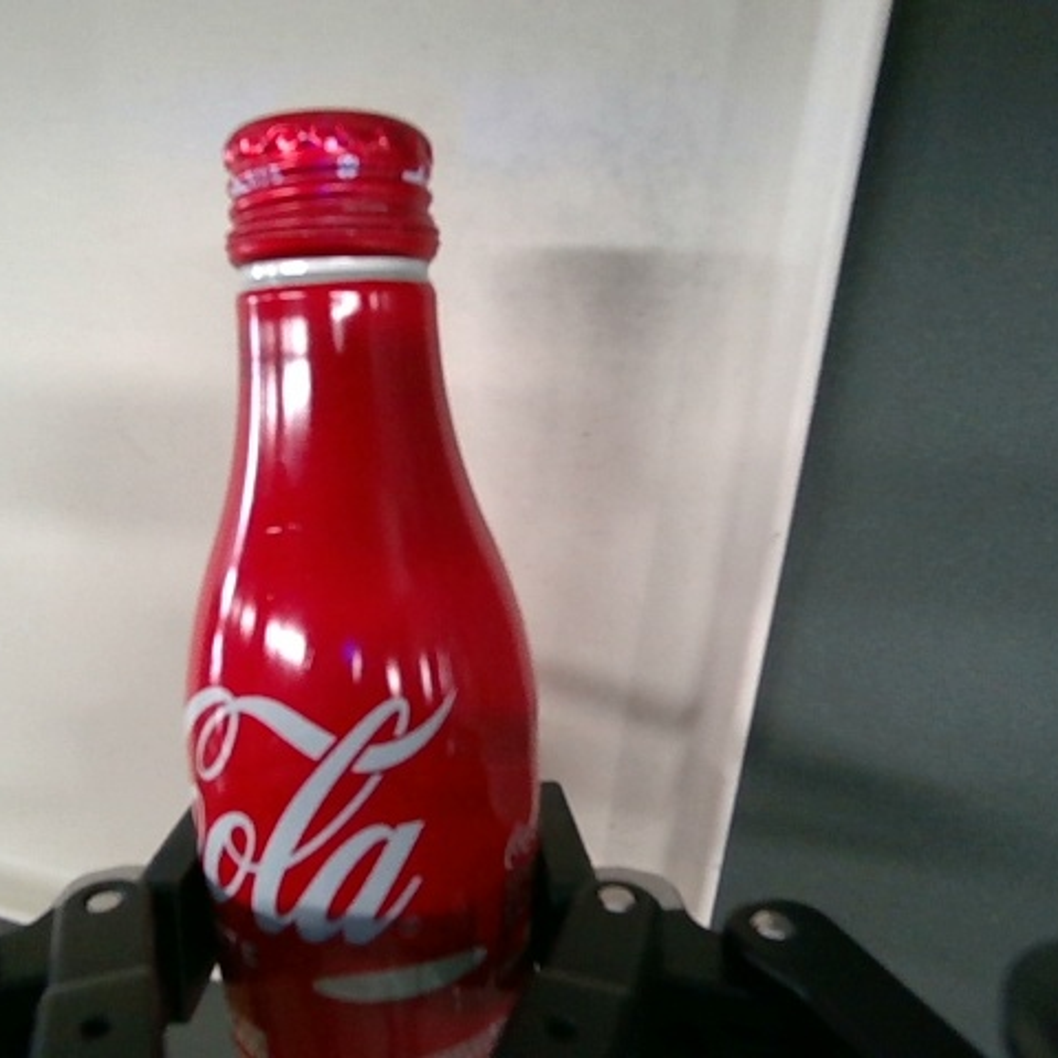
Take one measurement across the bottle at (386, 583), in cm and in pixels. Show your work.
Physical size ≈ 4.0 cm
Edge pixels: (204, 588), (508, 580)
Size in the image = √((508 − 204)² + (588 − 580)²) = 304 px
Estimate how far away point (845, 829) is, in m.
0.180
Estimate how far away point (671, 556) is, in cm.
17.7
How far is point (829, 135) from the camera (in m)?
0.155
